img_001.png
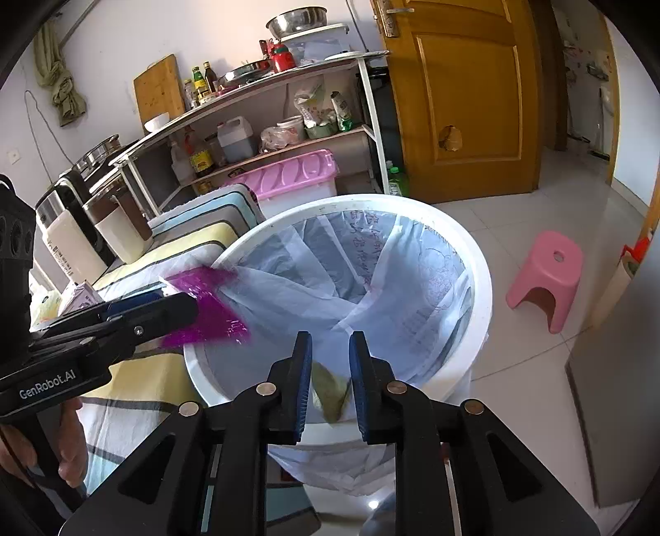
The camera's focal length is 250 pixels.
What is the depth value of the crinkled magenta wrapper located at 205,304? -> 7.2 in
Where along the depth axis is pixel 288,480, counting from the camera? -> 10.9 in
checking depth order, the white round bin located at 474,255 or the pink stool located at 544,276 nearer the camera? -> the white round bin
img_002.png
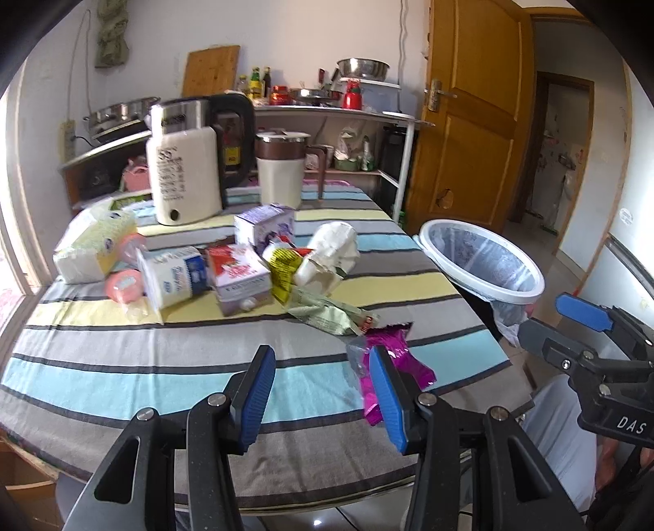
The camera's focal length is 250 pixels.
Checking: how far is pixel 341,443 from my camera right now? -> 5.4 in
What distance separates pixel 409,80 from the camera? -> 42.5 in
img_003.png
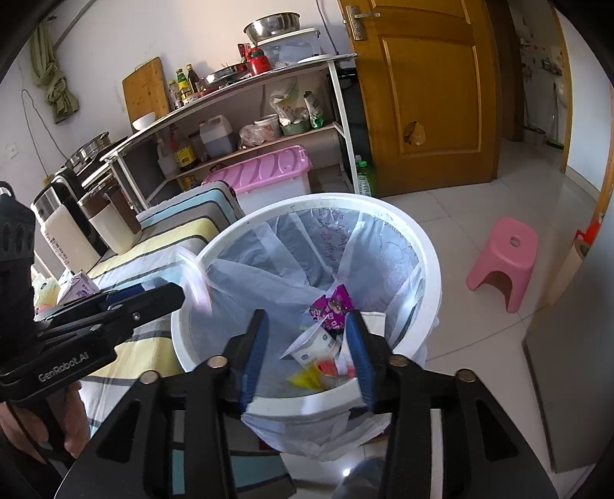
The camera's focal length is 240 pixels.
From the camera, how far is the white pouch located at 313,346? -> 10.1 in
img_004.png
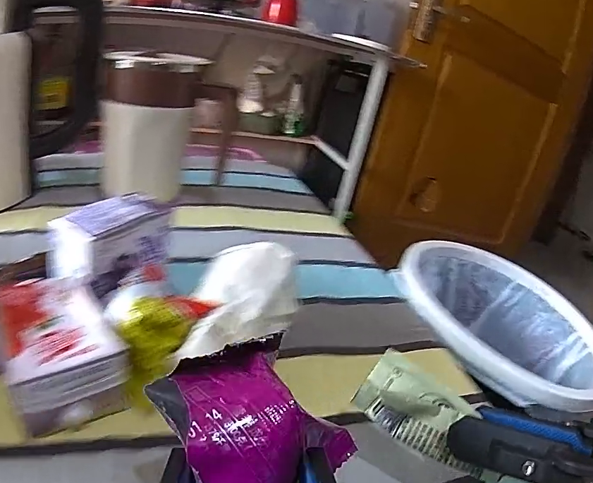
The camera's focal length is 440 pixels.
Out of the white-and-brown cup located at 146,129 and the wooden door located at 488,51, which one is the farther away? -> the wooden door
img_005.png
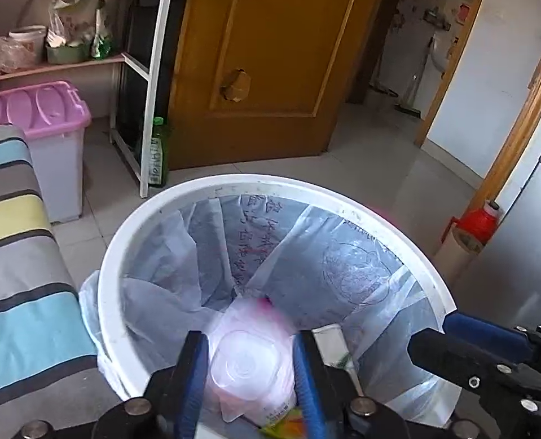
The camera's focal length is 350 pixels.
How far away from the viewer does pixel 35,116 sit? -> 27.2 in
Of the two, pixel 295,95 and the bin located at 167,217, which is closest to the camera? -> the bin located at 167,217
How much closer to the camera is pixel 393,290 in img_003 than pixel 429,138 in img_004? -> 42.7 in
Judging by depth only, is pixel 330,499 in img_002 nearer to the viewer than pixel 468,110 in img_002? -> yes
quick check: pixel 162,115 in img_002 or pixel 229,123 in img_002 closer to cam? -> pixel 162,115 in img_002
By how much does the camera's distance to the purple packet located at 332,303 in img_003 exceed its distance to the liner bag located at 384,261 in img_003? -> 1.6 in
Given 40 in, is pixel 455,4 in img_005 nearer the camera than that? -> no
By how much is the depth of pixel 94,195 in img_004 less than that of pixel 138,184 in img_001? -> 17.6 in
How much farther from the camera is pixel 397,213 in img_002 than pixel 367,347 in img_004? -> 35.4 in
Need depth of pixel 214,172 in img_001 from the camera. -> 44.1 in
